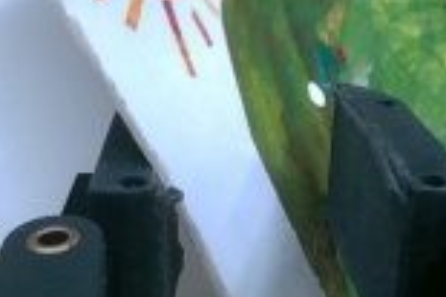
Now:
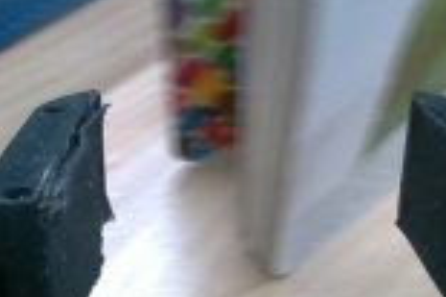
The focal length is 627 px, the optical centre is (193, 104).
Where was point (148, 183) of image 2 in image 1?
hidden
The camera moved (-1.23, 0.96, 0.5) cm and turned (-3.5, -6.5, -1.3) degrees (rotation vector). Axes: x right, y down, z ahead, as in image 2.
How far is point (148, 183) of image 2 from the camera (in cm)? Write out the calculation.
In image 1: hidden, so can't triangulate
Depth: about 16.9 cm
